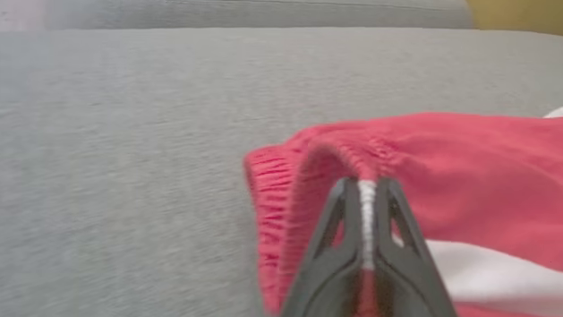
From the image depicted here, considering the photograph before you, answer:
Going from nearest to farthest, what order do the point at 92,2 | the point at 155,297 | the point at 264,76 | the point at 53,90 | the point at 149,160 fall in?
the point at 155,297
the point at 149,160
the point at 53,90
the point at 264,76
the point at 92,2

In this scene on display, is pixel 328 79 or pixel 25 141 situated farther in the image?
pixel 328 79

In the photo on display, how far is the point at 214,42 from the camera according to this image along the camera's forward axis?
1.071 ft

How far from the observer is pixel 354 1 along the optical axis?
0.549 metres

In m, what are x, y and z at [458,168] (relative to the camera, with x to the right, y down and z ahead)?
(0.077, 0.005, 0.181)

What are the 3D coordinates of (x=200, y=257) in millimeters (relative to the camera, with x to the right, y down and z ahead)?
(-31, 39, 179)

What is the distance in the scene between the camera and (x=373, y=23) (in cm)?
56.6

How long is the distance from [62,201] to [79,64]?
11.4 cm

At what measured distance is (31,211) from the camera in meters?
0.187

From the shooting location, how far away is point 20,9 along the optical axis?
1.062 meters

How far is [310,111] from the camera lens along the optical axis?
26.4 centimetres

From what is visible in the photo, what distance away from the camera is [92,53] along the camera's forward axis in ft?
0.958

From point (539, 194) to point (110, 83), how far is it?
9.17 inches

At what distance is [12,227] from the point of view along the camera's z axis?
18.1 centimetres

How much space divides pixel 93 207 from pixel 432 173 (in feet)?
0.457

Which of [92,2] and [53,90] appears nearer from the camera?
[53,90]

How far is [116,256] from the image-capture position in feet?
0.577

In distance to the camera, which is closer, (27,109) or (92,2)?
(27,109)

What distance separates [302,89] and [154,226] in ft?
0.446

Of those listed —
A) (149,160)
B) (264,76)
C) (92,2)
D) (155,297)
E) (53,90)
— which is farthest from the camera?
(92,2)

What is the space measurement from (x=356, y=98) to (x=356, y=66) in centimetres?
5.0

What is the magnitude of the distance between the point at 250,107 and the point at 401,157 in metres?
0.109

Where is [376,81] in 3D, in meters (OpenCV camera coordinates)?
(0.067, -0.054, 0.304)
